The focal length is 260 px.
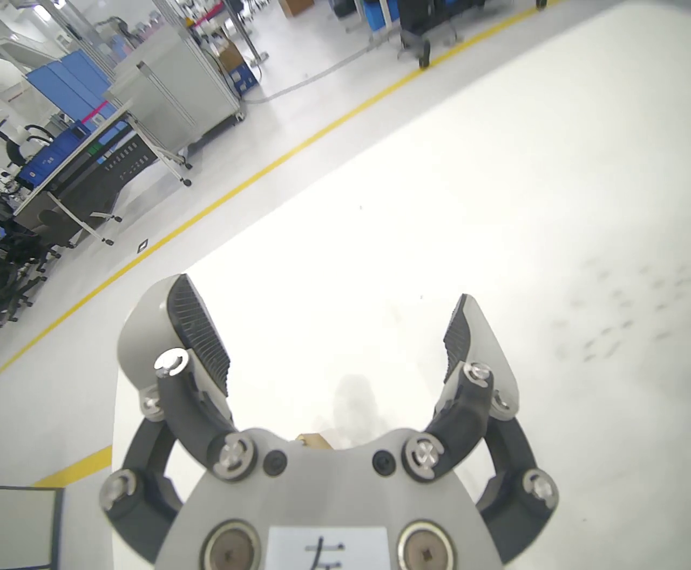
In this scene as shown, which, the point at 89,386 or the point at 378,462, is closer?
the point at 378,462

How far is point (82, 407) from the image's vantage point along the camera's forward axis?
1.470 meters

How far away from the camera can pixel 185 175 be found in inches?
94.64

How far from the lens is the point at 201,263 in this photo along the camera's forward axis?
15.43 inches

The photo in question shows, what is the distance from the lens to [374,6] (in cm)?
210.1

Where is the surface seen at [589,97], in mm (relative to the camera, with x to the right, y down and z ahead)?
(291, -214, 262)

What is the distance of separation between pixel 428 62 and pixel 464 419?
2200 mm

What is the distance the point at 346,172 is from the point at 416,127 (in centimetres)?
11.5

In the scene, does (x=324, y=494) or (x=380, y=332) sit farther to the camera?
(x=380, y=332)

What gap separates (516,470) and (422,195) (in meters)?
0.275

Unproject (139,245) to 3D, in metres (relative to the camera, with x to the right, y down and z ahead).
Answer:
(-1.666, -0.337, 2.134)

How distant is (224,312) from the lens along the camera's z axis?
32.5 centimetres

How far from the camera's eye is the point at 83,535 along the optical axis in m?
1.039

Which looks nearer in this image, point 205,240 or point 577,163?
point 577,163

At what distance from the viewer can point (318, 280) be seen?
0.955 ft

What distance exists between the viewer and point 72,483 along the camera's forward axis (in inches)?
47.39

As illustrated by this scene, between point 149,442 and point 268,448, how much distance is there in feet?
0.130

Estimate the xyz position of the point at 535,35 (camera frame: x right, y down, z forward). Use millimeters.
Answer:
(1211, -1504, 1383)

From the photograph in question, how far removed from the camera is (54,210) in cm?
247.1

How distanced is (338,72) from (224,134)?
1.223 m

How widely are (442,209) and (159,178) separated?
10.757ft

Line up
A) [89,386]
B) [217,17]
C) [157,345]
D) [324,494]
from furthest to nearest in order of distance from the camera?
[217,17] > [89,386] > [157,345] > [324,494]

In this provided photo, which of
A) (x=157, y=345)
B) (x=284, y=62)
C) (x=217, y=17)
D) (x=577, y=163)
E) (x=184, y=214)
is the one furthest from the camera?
(x=217, y=17)
